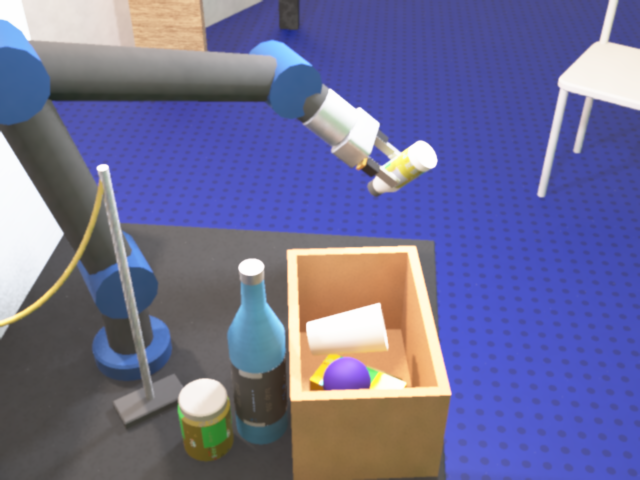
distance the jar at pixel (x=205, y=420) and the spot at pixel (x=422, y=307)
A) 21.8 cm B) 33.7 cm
B
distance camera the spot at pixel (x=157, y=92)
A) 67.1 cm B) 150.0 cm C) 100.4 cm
C
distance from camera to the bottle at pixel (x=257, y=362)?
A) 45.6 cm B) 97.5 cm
B
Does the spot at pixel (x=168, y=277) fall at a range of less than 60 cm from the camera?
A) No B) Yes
A
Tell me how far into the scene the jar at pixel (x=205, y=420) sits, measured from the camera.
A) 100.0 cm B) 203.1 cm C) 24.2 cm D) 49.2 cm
A
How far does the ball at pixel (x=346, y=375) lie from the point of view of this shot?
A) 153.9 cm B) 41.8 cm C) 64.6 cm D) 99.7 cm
D
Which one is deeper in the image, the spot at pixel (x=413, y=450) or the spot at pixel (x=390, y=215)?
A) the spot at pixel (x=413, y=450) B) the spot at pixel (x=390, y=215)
B
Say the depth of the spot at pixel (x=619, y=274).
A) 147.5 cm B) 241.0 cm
B
